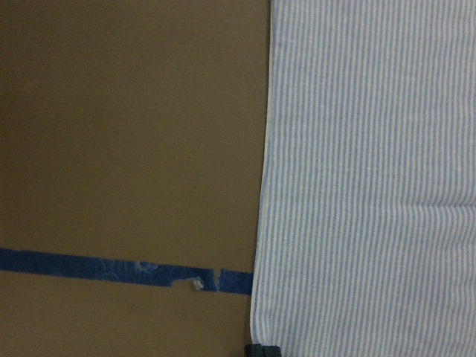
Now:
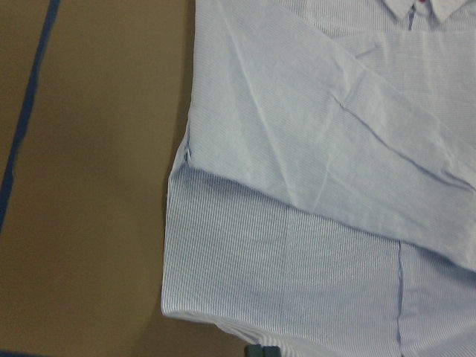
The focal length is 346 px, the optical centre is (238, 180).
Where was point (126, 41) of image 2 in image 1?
out of view
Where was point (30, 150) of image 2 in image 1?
out of view
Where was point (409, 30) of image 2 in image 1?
out of view
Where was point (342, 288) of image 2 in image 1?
out of view
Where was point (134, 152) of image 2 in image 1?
out of view
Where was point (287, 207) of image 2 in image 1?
out of view
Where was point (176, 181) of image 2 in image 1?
out of view
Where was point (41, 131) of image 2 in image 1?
out of view
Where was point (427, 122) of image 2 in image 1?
out of view
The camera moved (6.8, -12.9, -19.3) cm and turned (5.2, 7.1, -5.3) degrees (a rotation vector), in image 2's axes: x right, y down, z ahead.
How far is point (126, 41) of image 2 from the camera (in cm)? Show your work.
Same point in image 1: out of view, so can't triangulate
Estimated depth ≈ 35.9 cm
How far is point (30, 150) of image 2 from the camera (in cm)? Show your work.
Same point in image 1: out of view, so can't triangulate
Estimated depth ≈ 33.8 cm
